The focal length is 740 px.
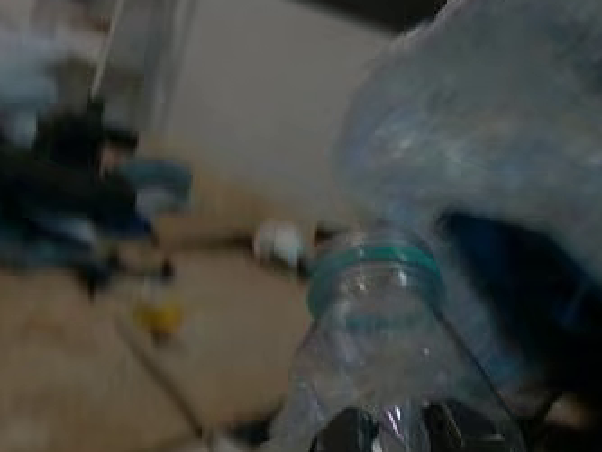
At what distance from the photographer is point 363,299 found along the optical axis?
0.469 ft

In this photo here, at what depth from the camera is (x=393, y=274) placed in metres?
0.146

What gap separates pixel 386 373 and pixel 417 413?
15mm

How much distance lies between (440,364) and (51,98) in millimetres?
635

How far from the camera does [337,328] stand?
139 millimetres

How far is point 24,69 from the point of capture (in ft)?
2.234

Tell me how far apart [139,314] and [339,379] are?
15.72 inches

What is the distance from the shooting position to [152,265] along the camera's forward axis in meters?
0.609

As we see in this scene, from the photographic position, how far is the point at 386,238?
0.498 feet

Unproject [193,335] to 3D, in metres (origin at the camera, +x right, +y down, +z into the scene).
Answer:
(-0.073, 0.076, 0.503)

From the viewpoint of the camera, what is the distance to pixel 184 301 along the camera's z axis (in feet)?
1.821

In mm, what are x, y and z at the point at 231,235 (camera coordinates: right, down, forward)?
(-71, 10, 763)

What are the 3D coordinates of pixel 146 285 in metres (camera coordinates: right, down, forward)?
(-0.117, 0.046, 0.562)

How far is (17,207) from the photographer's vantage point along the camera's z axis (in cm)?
56.7

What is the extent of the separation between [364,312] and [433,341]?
0.64 inches

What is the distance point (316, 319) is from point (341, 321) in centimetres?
1.2

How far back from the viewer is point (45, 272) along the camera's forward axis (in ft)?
1.724
